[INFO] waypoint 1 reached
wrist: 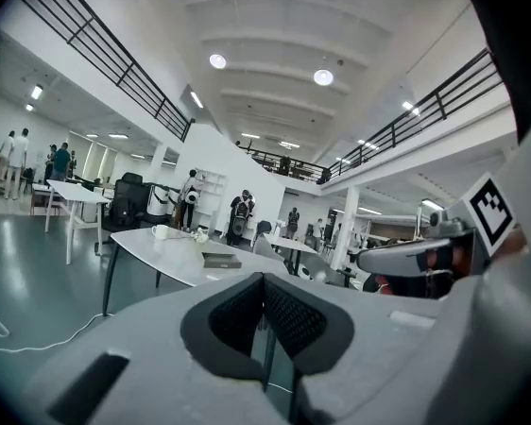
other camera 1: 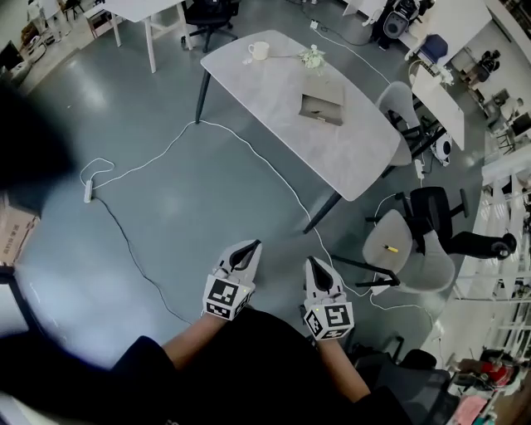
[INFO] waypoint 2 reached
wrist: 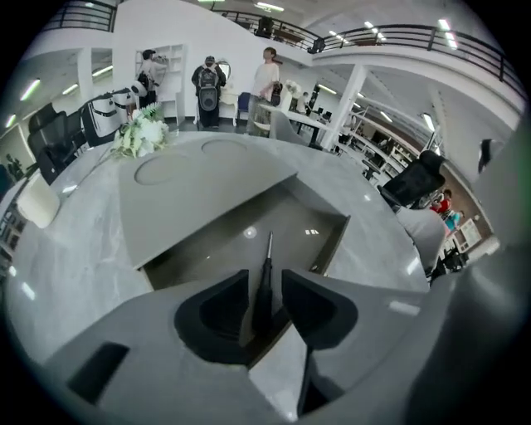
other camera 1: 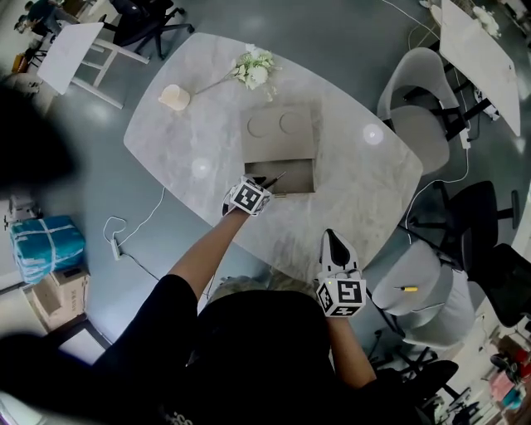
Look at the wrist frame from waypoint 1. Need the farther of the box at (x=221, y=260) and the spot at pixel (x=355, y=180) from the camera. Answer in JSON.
{"value": "spot at pixel (x=355, y=180)"}

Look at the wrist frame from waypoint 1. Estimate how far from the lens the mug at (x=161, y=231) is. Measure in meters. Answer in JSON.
{"value_m": 0.88}

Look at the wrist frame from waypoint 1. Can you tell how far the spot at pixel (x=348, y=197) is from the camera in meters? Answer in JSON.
{"value_m": 3.73}

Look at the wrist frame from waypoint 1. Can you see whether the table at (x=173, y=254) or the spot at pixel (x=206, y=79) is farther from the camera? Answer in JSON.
{"value": "spot at pixel (x=206, y=79)"}

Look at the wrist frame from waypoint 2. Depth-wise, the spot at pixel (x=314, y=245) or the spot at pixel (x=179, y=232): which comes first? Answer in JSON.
{"value": "spot at pixel (x=179, y=232)"}

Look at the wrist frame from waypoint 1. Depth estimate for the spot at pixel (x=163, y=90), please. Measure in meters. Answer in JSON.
{"value_m": 2.73}

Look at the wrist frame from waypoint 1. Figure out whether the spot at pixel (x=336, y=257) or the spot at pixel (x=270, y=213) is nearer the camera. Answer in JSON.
{"value": "spot at pixel (x=336, y=257)"}

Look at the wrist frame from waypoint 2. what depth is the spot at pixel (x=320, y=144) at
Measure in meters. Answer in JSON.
{"value_m": 3.20}

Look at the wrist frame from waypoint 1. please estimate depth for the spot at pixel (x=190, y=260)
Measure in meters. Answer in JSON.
{"value_m": 0.77}

